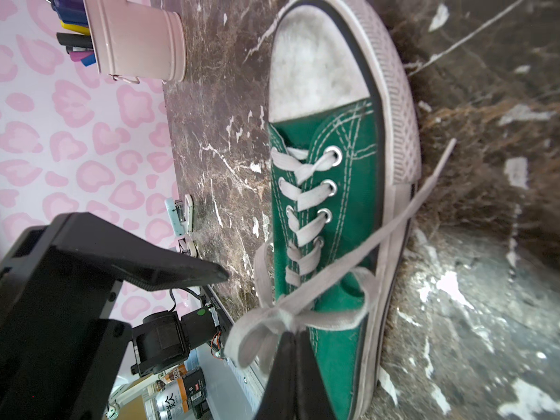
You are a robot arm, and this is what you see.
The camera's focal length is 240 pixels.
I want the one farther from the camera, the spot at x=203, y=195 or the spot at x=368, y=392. the spot at x=203, y=195
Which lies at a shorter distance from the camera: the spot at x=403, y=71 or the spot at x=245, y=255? the spot at x=403, y=71
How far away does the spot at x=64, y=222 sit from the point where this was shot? 5 inches
